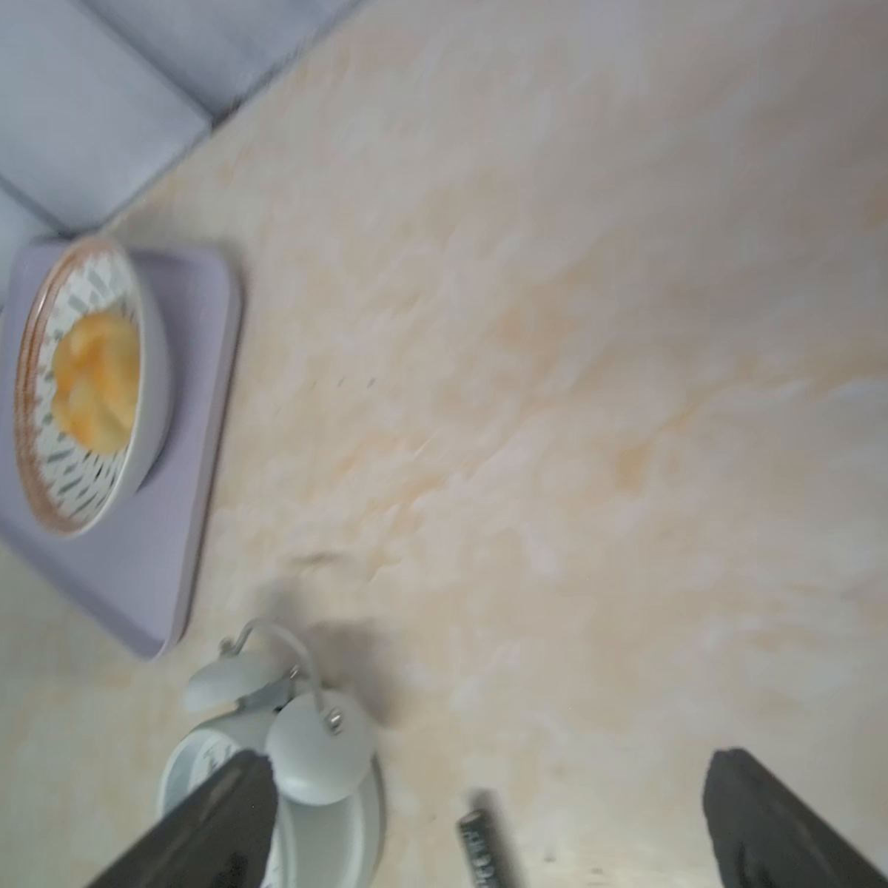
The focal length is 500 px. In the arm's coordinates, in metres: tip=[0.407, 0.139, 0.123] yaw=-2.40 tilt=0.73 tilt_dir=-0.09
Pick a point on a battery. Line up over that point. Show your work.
Battery: at (482, 842)
Where the gripper would land: (643, 625)
Gap right in the picture ≈ -0.065 m
Gap up in the picture ≈ -0.090 m
Picture right, in the arm's axes = (cos(yaw), sin(yaw)) = (cos(-2.40), sin(-2.40)) = (-0.737, -0.675)
Picture up, in the arm's axes = (-sin(yaw), cos(yaw)) = (0.675, -0.737)
Move = gap right × picture right + gap up × picture up = -0.065 × (-0.737, -0.675) + (-0.090) × (0.675, -0.737) = (-0.013, 0.110) m
New position = tip + move = (0.407, 0.139) + (-0.013, 0.110) = (0.394, 0.249) m
Length of the move = √((-0.013)² + 0.110²) = 0.111 m
Lined up before the move (within 0.02 m)? 0.111 ≥ 0.02, so no
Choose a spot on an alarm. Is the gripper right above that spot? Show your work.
Alarm: at (317, 752)
Where the gripper would land: (643, 625)
Gap right in the picture ≈ -0.128 m
Gap up in the picture ≈ -0.058 m
Picture right, in the arm's axes = (cos(yaw), sin(yaw)) = (cos(-2.40), sin(-2.40)) = (-0.737, -0.675)
Picture up, in the arm's axes = (-sin(yaw), cos(yaw)) = (0.675, -0.737)
Move = gap right × picture right + gap up × picture up = -0.128 × (-0.737, -0.675) + (-0.058) × (0.675, -0.737) = (0.055, 0.129) m
New position = tip + move = (0.407, 0.139) + (0.055, 0.129) = (0.462, 0.268) m
Length of the move = √(0.055² + 0.129²) = 0.140 m
Lined up (within 0.02 m)? 0.140 ≥ 0.02, so no
